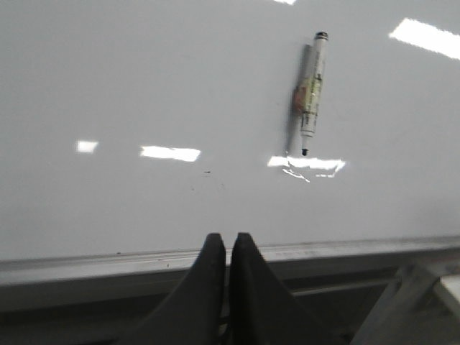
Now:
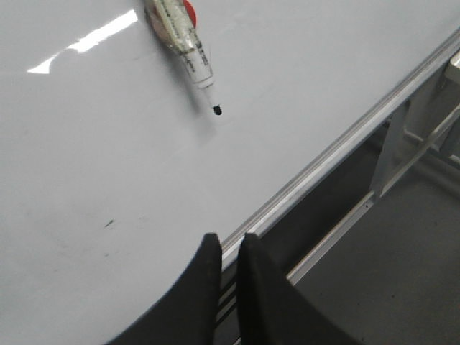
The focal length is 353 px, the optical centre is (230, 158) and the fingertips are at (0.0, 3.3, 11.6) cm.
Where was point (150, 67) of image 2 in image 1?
[281, 112]
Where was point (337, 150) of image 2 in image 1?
[349, 248]
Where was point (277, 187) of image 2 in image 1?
[301, 239]
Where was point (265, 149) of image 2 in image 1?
[309, 205]
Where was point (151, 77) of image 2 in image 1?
[278, 117]
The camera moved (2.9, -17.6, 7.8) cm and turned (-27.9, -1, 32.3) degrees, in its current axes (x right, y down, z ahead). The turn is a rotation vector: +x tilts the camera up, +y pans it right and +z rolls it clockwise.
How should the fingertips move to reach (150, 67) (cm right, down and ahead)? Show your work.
Match in image 1: (281, 112)
Lens distortion: small
Corrected for the turn = (281, 112) rotated by (27.9, 1, -32.3) degrees = (204, -112)
Disparity in y = -112 - 67 = -179 px
Pixels from centre = -112 - 158 = -270 px
Depth = (focal length · move down - pixels from centre · move ahead) / disparity = (353 · (-17.6) - (-270) · 7.8) / (-179) = (-6212.8 - (-2106)) / (-179) = -4106.8 / (-179) = 22.9 cm
Right of the camera = (x - centre x) · depth / focal length = (150 - 230) · 22.9 / 353 = -5.2 cm
Down from the camera = (y - centre y) · depth / focal length = (67 - 158) · 22.9 / 353 = -5.9 cm
Offset = (right, down, depth) - fingertips = (-5.2, -5.9, 22.9) - (0.0, 3.3, 11.6) = (-5.2, -9.2, 11.3) cm
Between the fingers? no
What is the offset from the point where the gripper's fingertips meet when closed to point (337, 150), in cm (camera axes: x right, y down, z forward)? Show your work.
Match in image 1: (349, 248)
Lens distortion: small
Corrected for the turn = (349, 248) rotated by (27.9, 1, -32.3) degrees = (343, -3)
Disparity in y = -3 - 150 = -153 px
Pixels from centre = -3 - 158 = -161 px
Depth = (focal length · move down - pixels from centre · move ahead) / disparity = (353 · (-17.6) - (-161) · 7.8) / (-153) = (-6212.8 - (-1255.8)) / (-153) = -4957 / (-153) = 32.4 cm
Right of the camera = (x - centre x) · depth / focal length = (337 - 230) · 32.4 / 353 = 9.8 cm
Down from the camera = (y - centre y) · depth / focal length = (150 - 158) · 32.4 / 353 = -0.7 cm
Offset = (right, down, depth) - fingertips = (9.8, -0.7, 32.4) - (0.0, 3.3, 11.6) = (9.8, -4.0, 20.8) cm
Between the fingers? no
